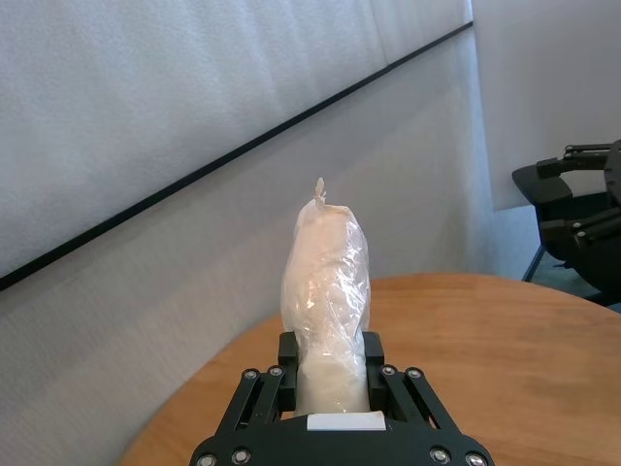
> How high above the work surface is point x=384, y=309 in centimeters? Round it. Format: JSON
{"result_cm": 0}
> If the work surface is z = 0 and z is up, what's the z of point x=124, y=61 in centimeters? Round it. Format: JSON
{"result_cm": 39}
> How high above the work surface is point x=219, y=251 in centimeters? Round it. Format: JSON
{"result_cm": 13}
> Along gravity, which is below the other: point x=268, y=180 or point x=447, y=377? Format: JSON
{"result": "point x=447, y=377"}
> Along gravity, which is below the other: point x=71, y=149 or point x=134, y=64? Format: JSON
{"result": "point x=71, y=149"}
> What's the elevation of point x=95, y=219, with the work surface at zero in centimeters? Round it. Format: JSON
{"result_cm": 25}
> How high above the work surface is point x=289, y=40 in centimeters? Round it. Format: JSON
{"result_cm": 36}
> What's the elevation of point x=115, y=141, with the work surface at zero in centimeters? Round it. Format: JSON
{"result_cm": 32}
